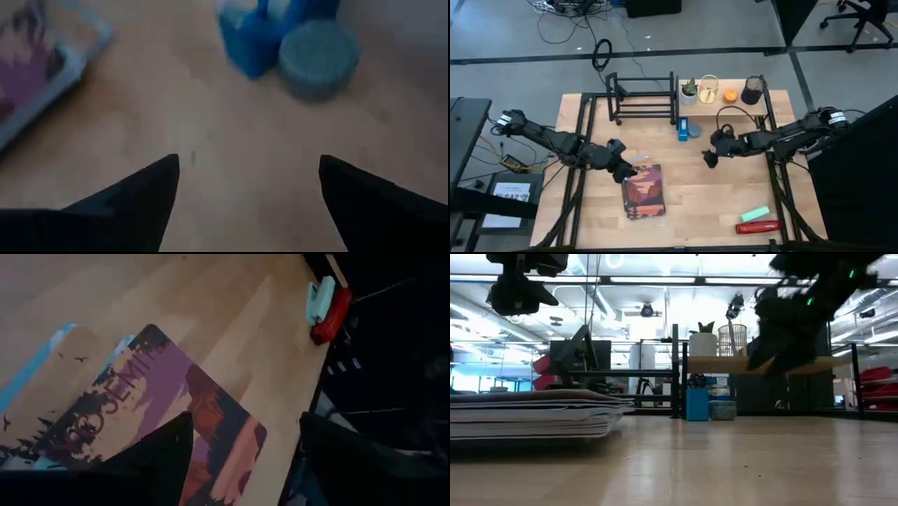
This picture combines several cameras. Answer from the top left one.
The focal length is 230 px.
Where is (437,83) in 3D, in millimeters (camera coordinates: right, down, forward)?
(182, -38, 193)

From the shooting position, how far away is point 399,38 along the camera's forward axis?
8.56 inches

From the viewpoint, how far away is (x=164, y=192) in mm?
87

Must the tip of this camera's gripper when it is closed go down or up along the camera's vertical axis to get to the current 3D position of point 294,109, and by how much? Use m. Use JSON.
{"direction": "up", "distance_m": 0.035}

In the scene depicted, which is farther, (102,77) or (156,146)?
(102,77)

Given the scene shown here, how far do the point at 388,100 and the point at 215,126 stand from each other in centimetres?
15.4

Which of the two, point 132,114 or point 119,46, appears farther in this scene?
point 119,46

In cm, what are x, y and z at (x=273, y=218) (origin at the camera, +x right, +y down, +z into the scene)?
(3.7, 7.1, 17.5)

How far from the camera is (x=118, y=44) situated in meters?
0.288

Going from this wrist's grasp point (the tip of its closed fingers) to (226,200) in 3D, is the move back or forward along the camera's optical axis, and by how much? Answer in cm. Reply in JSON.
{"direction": "forward", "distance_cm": 7.8}

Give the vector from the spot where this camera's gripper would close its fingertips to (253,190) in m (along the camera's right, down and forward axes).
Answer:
(0.013, 0.033, 0.077)

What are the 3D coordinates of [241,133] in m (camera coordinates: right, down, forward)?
(0.015, 0.006, 0.208)

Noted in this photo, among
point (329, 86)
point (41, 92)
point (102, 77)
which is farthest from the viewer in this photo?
point (102, 77)

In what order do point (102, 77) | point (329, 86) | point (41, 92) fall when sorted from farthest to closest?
point (102, 77), point (41, 92), point (329, 86)

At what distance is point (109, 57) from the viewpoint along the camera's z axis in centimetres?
28.1

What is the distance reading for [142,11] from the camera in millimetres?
307

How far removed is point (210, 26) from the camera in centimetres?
27.1

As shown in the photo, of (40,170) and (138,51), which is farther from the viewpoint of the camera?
(138,51)

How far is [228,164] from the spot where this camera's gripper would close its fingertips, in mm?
91

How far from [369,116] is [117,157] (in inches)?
9.25

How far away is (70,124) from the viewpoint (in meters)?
0.250

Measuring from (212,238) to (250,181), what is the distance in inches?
2.15

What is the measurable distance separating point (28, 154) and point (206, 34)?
0.240 meters

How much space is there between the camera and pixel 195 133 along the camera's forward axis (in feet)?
0.711

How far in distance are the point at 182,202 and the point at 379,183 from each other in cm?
15.4

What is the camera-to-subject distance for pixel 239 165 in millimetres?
197

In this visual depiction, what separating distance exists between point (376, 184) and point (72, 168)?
0.839ft
